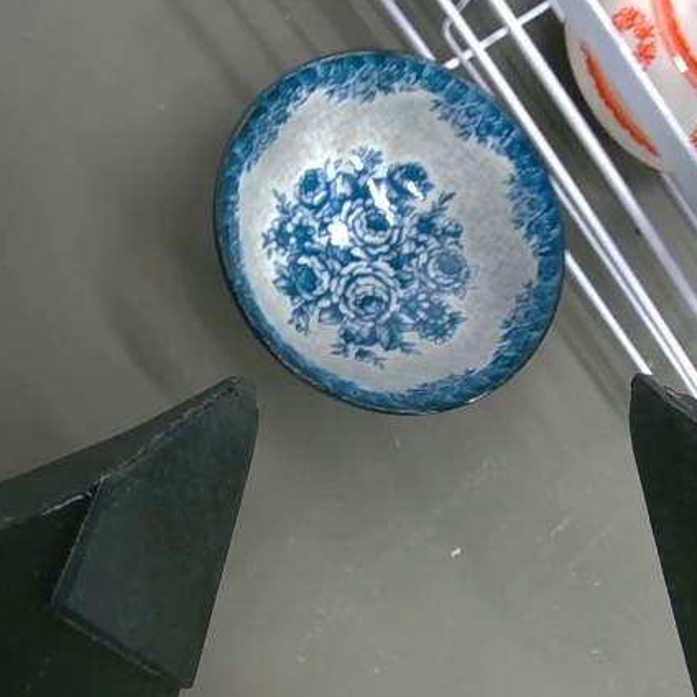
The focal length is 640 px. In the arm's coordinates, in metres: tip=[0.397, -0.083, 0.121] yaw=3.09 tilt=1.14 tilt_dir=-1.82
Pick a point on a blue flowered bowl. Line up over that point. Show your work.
Blue flowered bowl: at (388, 227)
Spot straight below the gripper: (380, 407)
Offset right in the picture ≈ 0.014 m
Offset up in the picture ≈ 0.073 m
Picture right, in the arm's axes = (cos(yaw), sin(yaw)) = (cos(3.09), sin(3.09)) = (-0.999, 0.052)
Picture up, in the arm's axes = (-sin(yaw), cos(yaw)) = (-0.052, -0.999)
Move = offset right × picture right + offset up × picture up = 0.014 × (-0.999, 0.052) + 0.073 × (-0.052, -0.999) = (-0.018, -0.072) m
New position = tip + move = (0.397, -0.083) + (-0.018, -0.072) = (0.379, -0.155) m
Length of the move = √((-0.018)² + (-0.072)²) = 0.074 m
Lined up already (within 0.02 m)? 0.074 ≥ 0.02, so no
